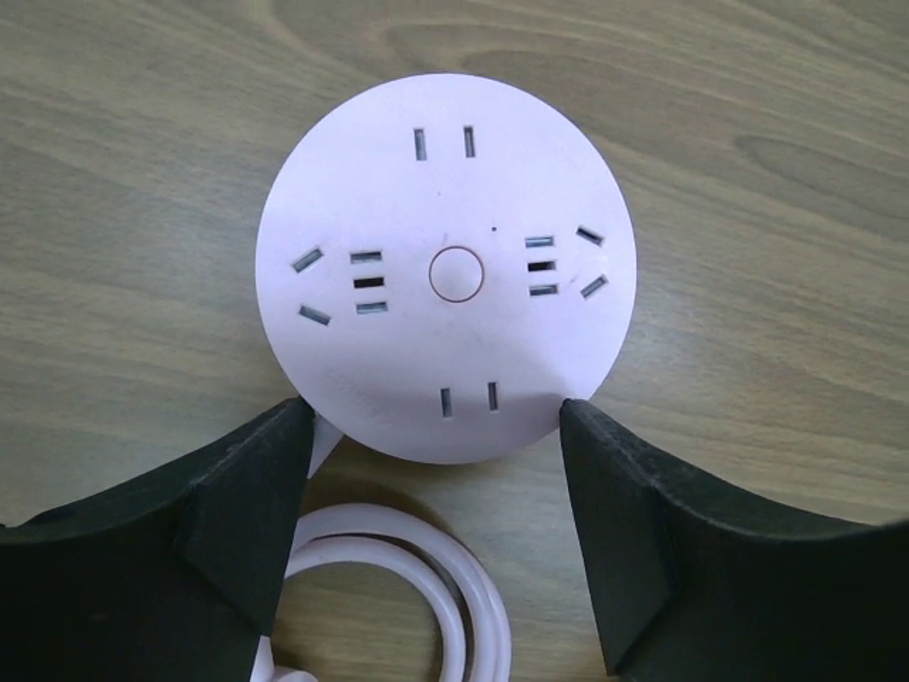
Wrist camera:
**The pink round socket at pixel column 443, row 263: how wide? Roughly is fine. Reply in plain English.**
That'd be about 10 centimeters.

